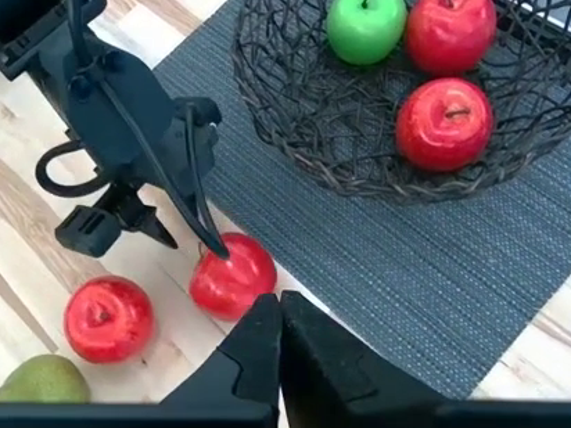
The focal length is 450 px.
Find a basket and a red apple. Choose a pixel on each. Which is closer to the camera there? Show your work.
Basket: at (323, 103), depth: about 50.5 cm
Red apple: at (453, 20), depth: about 42.2 cm
Compare the depths: 42.2 < 50.5
Answer: red apple
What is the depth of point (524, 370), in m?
0.393
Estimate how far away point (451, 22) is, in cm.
42.3
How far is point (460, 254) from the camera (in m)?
0.434
